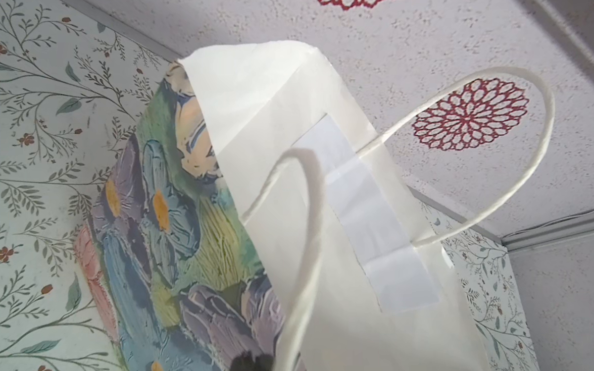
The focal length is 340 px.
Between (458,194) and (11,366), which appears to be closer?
(11,366)

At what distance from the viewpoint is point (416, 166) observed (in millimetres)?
754

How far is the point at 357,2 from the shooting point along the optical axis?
46.1 centimetres

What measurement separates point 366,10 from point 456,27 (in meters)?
0.129

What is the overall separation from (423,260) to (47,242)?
0.336m

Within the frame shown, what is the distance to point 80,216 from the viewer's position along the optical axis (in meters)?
0.331

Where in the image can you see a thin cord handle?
(316, 224)

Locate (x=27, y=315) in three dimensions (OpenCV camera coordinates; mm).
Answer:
(-241, 109, 276)

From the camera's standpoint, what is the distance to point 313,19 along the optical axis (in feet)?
1.578

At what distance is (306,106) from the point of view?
23.4 cm

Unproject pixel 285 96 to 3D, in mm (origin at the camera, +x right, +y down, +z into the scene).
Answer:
(-10, -57, 230)

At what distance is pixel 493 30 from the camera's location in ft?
1.633

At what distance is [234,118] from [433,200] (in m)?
0.715

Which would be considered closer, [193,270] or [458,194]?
[193,270]

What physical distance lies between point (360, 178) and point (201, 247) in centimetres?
13.3

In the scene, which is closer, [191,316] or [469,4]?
[191,316]

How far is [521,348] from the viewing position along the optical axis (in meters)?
0.778

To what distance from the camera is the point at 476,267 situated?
798 mm
